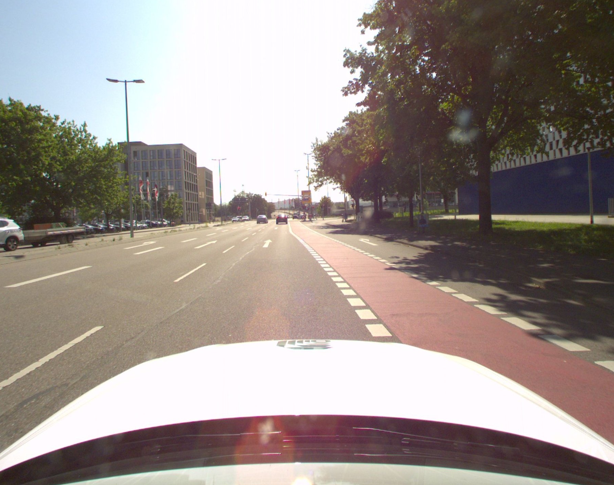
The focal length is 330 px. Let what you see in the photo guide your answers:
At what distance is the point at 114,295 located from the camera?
6.49m

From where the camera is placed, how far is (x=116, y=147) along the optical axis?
111 ft

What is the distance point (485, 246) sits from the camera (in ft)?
43.6

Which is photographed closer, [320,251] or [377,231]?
[320,251]

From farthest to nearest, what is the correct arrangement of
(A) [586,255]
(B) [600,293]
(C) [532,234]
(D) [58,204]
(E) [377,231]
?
(D) [58,204] > (E) [377,231] > (C) [532,234] > (A) [586,255] > (B) [600,293]

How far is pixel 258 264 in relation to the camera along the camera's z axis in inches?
414

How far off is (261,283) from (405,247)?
31.2 ft

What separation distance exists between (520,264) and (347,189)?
102 feet

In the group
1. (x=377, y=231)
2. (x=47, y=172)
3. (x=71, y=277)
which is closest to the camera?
(x=71, y=277)

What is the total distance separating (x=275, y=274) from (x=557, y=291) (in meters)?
5.95

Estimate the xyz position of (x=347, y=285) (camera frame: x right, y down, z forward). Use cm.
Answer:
(85, 89, 720)

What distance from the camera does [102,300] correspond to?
612 cm

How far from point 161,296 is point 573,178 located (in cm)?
3309

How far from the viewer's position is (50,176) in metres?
28.7

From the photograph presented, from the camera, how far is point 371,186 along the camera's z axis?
3637 centimetres

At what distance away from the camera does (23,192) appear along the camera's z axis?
28.0 meters

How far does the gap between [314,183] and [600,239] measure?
3844 centimetres

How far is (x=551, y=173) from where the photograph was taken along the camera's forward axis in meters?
29.6

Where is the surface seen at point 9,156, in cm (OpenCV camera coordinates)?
(-2172, -619, 2316)

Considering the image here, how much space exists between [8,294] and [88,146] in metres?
32.5

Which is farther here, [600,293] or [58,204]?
[58,204]

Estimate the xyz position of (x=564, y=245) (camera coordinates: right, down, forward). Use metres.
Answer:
(9.01, 0.07, 11.89)

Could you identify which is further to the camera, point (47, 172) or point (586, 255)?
point (47, 172)
